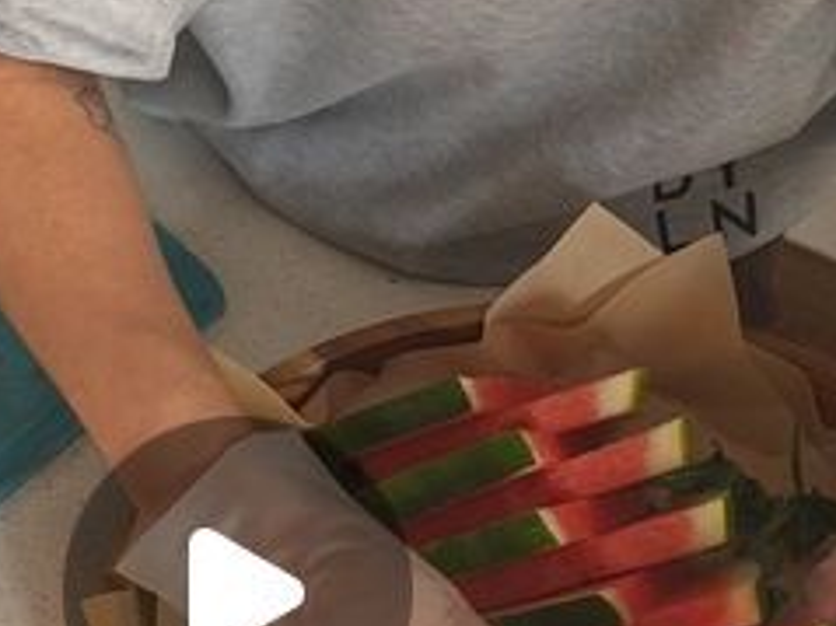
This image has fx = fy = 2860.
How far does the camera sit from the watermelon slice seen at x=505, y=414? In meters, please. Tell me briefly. Close to 1.001 m.
